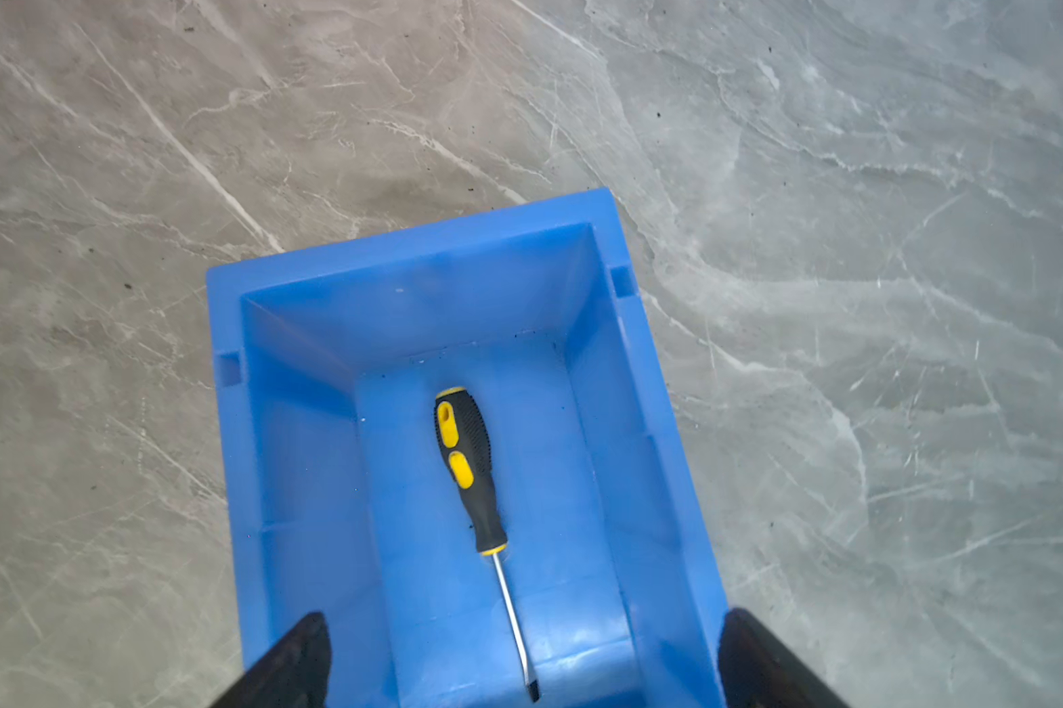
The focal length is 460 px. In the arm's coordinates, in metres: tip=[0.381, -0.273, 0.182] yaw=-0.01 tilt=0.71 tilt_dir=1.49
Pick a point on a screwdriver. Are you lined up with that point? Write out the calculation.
Screwdriver: pixel (460, 426)
Going straight down, the gripper lands at: (509, 550)
Error right in the picture ≈ -0.027 m
Error up in the picture ≈ 0.061 m
Picture right, in the arm's axes = (cos(yaw), sin(yaw)) = (cos(-0.01), sin(-0.01)) = (1.000, -0.010)
Picture up, in the arm's axes = (-sin(yaw), cos(yaw)) = (0.010, 1.000)
Move = error right * picture right + error up * picture up = -0.027 * (1.000, -0.010) + 0.061 * (0.010, 1.000) = (-0.026, 0.061) m
Goal = tip + move = (0.381, -0.273) + (-0.026, 0.061) = (0.355, -0.212) m
Distance to move = sqrt((-0.026)^2 + 0.061^2) = 0.066 m
Lined up (within 0.02 m)? 0.066 >= 0.02, so no
